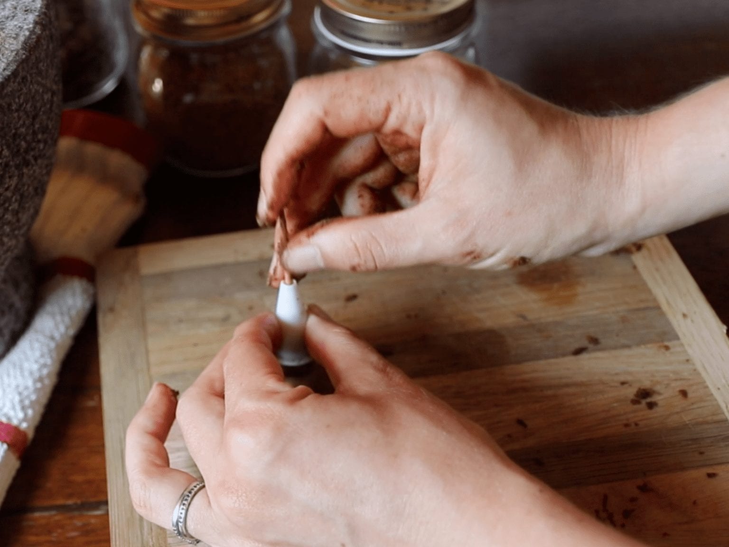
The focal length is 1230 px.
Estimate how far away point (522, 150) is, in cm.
46.0
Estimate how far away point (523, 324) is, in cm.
53.4
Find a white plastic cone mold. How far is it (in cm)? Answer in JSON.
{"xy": [292, 326], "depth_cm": 49.5}
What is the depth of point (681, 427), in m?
0.491
